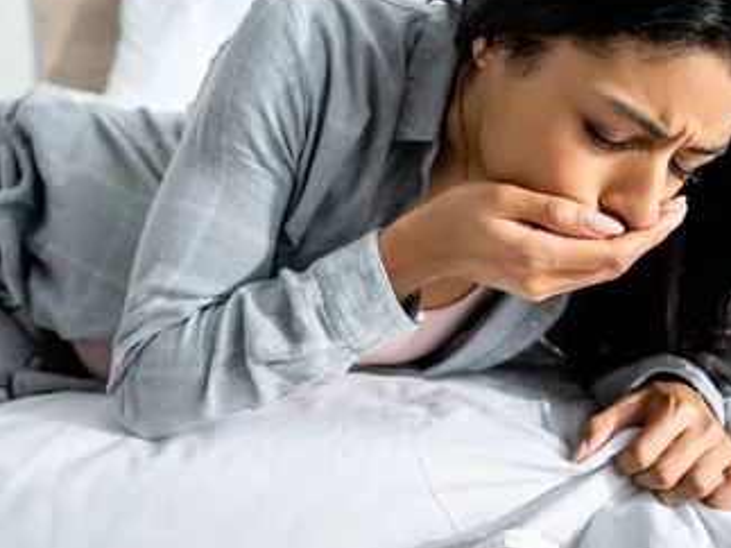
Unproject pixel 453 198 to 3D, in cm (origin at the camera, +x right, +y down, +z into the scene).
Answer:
(6, -5, 71)

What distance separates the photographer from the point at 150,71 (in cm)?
168

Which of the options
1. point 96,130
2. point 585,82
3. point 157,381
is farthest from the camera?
point 96,130

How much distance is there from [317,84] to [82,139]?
316 mm

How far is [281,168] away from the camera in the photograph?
2.57ft

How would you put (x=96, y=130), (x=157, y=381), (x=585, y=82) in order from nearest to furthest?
(x=585, y=82), (x=157, y=381), (x=96, y=130)

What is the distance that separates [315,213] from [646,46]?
0.32 meters

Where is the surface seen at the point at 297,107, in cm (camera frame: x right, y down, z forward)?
(-5, -13, 78)

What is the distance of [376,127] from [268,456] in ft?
0.89

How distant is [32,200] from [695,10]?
0.65 meters

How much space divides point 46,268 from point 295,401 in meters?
0.29

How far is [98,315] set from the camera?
2.97ft

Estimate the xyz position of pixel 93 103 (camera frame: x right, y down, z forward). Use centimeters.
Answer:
(-30, -19, 112)

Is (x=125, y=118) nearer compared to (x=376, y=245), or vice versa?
(x=376, y=245)

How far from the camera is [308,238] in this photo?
0.85 meters

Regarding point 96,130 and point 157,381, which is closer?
point 157,381

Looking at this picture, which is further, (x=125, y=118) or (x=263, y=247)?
(x=125, y=118)

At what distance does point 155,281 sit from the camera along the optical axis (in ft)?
2.49

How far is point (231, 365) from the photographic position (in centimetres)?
75

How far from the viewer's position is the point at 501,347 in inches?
37.2

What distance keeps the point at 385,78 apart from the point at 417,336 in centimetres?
25

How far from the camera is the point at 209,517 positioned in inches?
29.8

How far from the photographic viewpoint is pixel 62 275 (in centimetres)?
93
